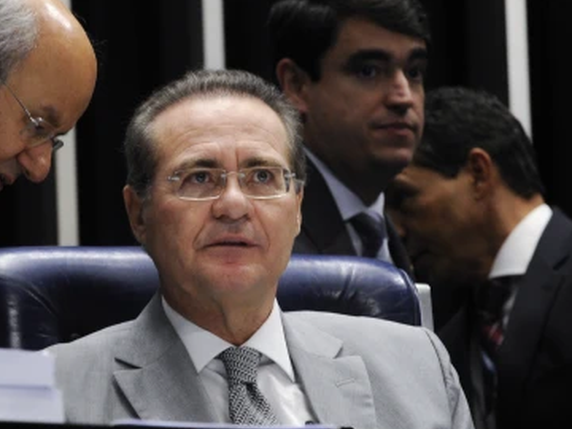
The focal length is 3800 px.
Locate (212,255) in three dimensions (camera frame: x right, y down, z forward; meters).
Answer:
(-0.10, 0.06, 5.16)

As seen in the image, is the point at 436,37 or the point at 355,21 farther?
the point at 436,37

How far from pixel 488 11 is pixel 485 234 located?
1.12 metres

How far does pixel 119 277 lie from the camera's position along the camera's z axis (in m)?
5.57

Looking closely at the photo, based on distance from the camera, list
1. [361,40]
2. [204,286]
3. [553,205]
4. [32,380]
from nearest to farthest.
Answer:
[32,380] < [204,286] < [361,40] < [553,205]

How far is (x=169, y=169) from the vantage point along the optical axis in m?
5.34

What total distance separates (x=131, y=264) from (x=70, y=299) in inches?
4.9

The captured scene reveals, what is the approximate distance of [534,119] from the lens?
31.7ft

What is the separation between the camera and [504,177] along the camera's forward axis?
8492mm

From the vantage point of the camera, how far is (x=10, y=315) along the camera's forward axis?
5.40m

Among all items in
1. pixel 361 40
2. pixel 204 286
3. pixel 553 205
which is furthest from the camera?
pixel 553 205

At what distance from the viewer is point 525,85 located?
9.44 m

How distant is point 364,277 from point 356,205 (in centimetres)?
196

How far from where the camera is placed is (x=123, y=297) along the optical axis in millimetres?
5538

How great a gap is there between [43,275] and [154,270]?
0.60 ft

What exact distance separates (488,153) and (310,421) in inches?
141

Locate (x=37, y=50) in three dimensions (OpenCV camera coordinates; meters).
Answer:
(-0.38, -0.25, 5.74)

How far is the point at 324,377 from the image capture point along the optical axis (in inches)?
201

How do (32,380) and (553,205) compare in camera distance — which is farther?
(553,205)

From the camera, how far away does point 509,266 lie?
331 inches

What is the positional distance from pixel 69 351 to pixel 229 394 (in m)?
0.23

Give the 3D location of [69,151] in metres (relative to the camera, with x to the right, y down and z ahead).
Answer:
(-0.50, -0.15, 8.82)

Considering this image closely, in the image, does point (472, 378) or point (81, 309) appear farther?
point (472, 378)
